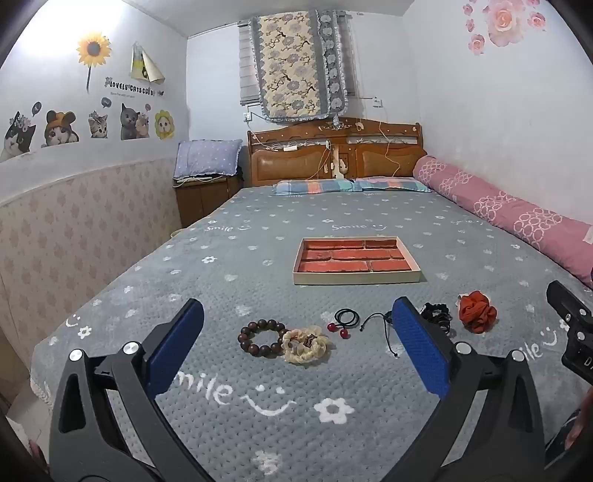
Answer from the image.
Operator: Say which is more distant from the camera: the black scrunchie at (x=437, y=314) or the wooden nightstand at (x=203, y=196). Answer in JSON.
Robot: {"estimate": "wooden nightstand"}
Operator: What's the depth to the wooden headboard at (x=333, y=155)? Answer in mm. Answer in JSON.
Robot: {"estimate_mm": 2060}
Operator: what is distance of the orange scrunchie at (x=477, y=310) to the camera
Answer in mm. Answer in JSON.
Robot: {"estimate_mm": 311}
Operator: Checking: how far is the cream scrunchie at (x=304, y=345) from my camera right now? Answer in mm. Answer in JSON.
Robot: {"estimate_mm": 366}
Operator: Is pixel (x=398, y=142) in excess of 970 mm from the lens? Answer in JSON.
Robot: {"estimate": true}
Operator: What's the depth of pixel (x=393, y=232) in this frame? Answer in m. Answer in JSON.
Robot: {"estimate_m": 0.877}
